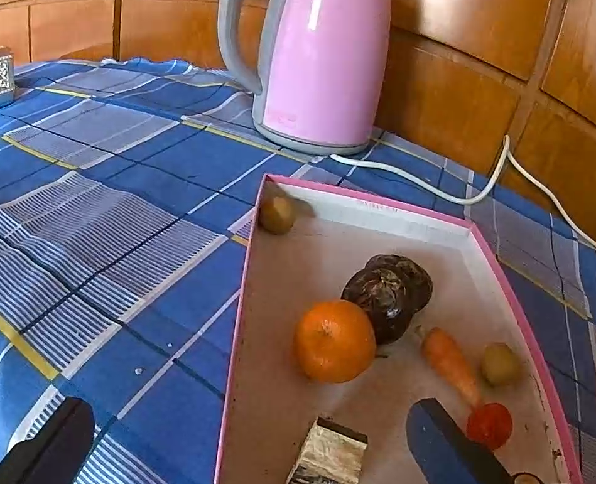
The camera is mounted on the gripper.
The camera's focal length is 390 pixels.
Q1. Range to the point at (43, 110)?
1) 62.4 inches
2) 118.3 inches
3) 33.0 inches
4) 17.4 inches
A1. 4) 17.4 inches

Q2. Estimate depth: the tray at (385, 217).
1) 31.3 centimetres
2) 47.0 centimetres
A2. 1) 31.3 centimetres

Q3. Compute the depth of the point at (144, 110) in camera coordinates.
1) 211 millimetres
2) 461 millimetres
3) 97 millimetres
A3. 2) 461 millimetres

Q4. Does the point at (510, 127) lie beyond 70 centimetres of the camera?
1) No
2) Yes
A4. 1) No

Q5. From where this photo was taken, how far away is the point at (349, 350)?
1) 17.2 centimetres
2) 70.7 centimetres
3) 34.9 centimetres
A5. 1) 17.2 centimetres

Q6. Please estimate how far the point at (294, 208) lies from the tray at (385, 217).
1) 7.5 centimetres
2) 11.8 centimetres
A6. 1) 7.5 centimetres

